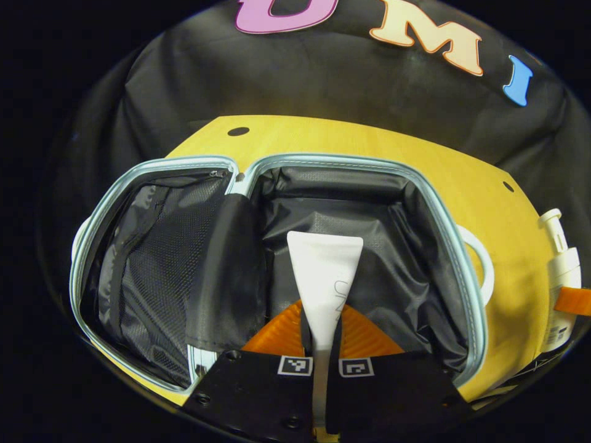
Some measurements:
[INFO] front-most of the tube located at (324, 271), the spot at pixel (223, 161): The tube located at (324, 271).
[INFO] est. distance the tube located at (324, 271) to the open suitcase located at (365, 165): 17.5 centimeters.
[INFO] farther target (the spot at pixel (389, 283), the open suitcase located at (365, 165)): The open suitcase located at (365, 165).
